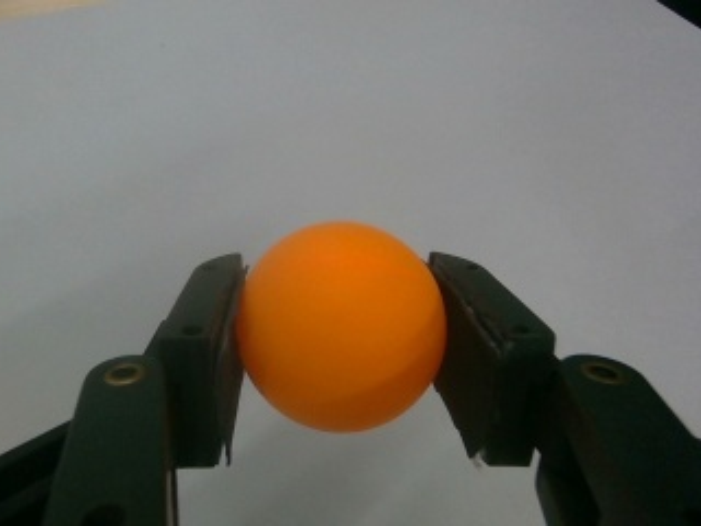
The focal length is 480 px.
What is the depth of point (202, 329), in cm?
6.6
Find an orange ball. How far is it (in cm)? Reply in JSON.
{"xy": [342, 323], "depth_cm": 7.0}
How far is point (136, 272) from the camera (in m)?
0.19
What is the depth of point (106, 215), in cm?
19.8
